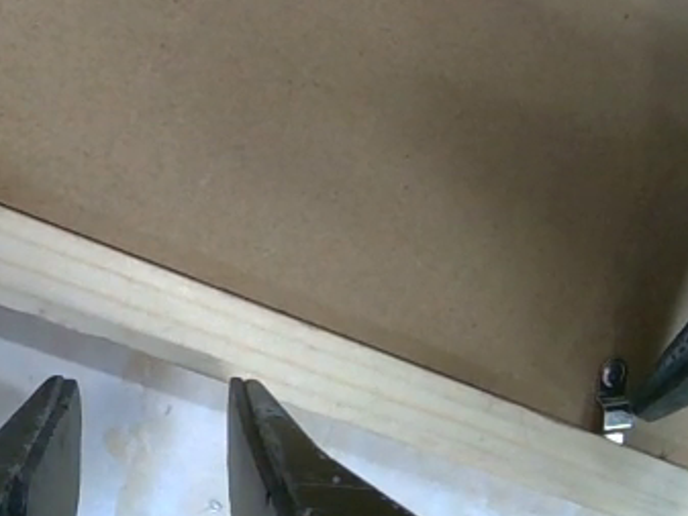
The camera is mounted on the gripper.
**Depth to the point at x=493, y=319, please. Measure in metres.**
Approx. 0.195 metres

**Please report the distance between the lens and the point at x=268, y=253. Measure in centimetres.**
Approx. 16.8 centimetres

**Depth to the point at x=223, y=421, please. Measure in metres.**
Approx. 0.175 metres

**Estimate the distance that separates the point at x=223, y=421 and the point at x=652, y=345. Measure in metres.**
Approx. 0.101 metres

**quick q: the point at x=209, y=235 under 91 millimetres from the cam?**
No

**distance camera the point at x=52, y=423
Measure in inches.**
Approx. 4.6 inches

